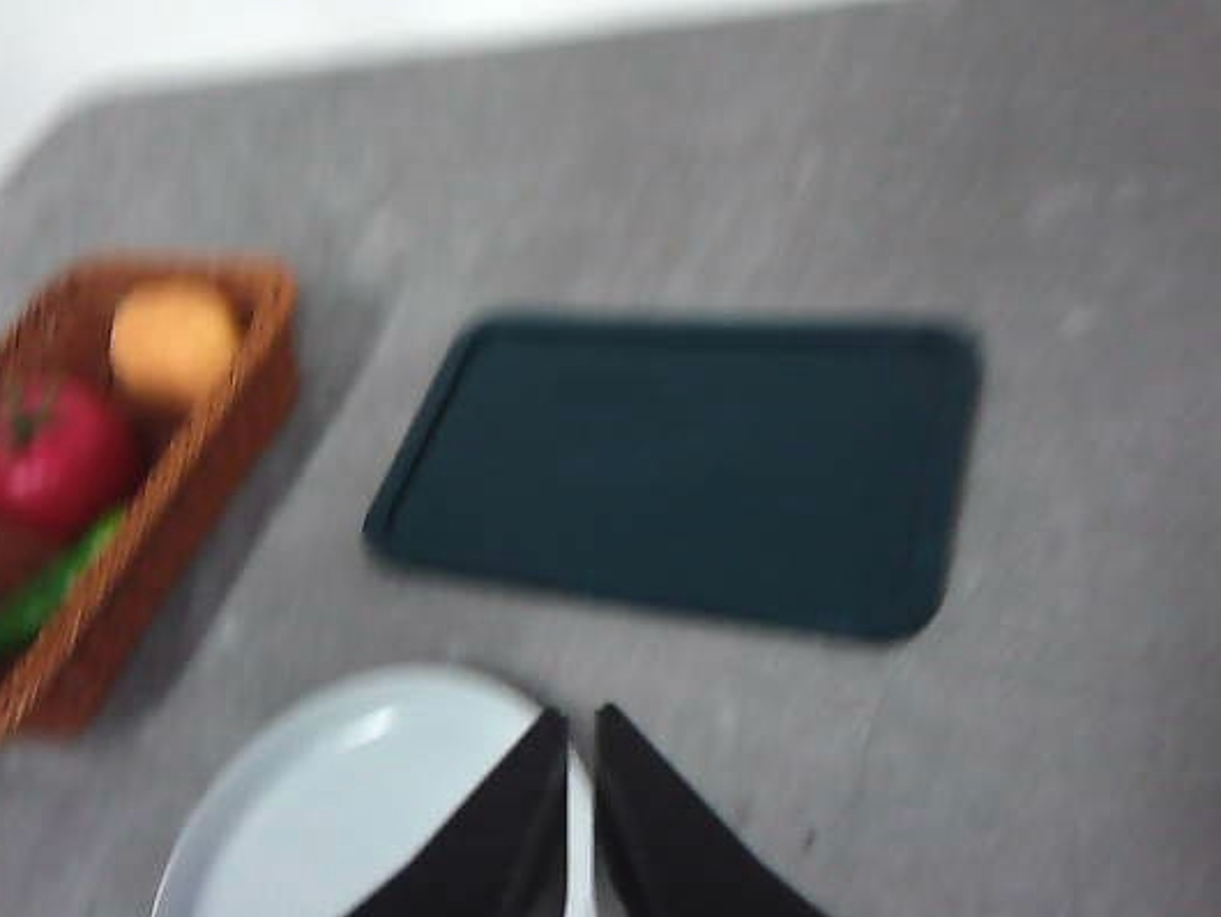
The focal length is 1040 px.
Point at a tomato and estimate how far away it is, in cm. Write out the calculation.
Location: (58, 459)
Opposite edges: (12, 402), (98, 516)
Size in pixels = sqrt((98 - 12)^2 + (516 - 402)^2) = 143 px
True size: about 7.4 cm
Depth = focal length * true size / size in pixels = 1040 * 7.4 / 143 = 53.8 cm
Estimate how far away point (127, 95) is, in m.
0.894
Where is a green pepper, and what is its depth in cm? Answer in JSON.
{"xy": [1, 632], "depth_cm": 49.9}
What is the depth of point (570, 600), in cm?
45.0
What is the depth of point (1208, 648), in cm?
35.8
